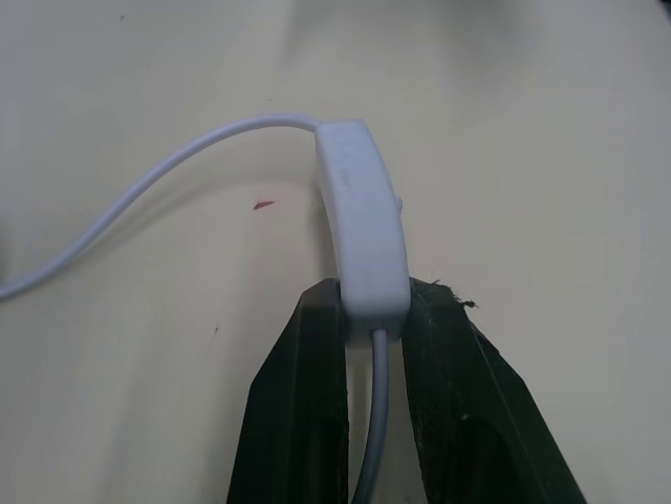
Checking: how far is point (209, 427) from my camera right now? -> Point (209, 427) sits about 10.6 centimeters away.
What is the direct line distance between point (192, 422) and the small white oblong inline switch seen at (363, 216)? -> Approximately 7.0 centimeters.
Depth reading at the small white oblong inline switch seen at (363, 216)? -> 8.8 centimeters, roughly.
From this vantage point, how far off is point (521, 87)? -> That's 16.8 centimeters.
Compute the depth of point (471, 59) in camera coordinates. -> About 18.0 centimeters.
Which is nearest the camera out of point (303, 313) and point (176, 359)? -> point (303, 313)
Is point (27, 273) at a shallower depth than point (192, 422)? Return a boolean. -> False
